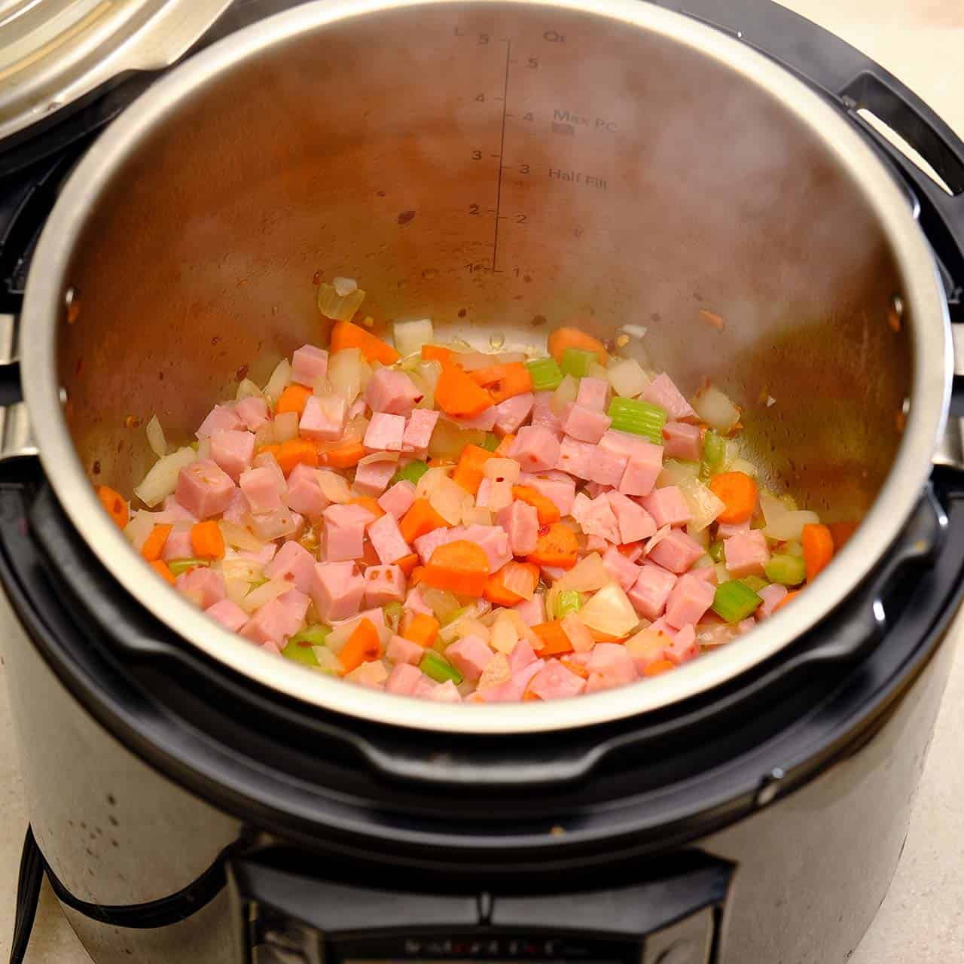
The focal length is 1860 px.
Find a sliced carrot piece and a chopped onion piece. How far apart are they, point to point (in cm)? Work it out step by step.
Sliced carrot piece: at (361, 343), depth ≈ 56.3 cm
Chopped onion piece: at (164, 476), depth ≈ 52.5 cm
Offset across the image ≈ 6.7 cm
Depth offset = 56.3 - 52.5 = 3.8 cm
Total distance = sqrt(offset across the image^2 + depth offset^2) = sqrt(6.7^2 + 3.8^2) = 7.7 cm
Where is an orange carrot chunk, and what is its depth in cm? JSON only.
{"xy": [458, 568], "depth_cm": 50.3}
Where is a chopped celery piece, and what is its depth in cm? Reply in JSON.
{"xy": [639, 419], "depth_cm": 54.6}
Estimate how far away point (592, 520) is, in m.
0.524
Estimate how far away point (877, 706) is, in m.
0.389
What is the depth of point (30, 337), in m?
0.419
